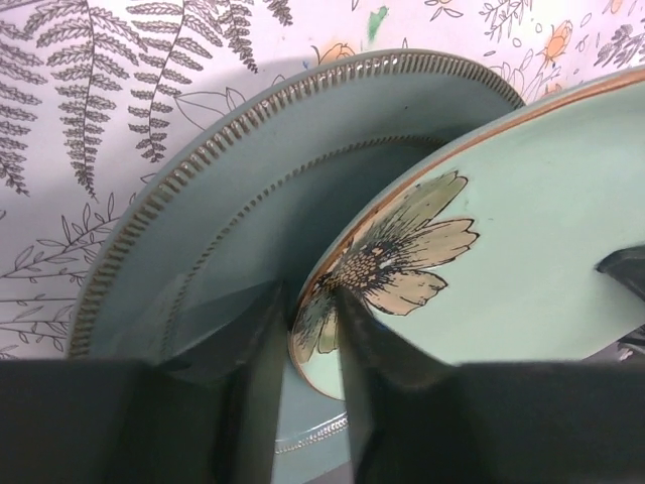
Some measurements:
(1) Range to the flower at x=307, y=303?
Solution: I'd say 14.4cm.
(2) Range to point x=238, y=88?
Solution: I'd say 13.4cm.
(3) Range to point x=120, y=274?
Solution: I'd say 10.2cm.
(4) Range to point x=585, y=246?
Solution: I'd say 17.5cm.
(5) Range to point x=629, y=273?
Solution: I'd say 18.2cm.
(6) Range to point x=341, y=197?
Solution: I'd say 14.5cm.
(7) Distance between point x=238, y=88 and the flower at x=307, y=303 please
Solution: The distance is about 7.8cm.
(8) How far does the camera sit from point x=504, y=83?
Solution: It's about 13.6cm away.
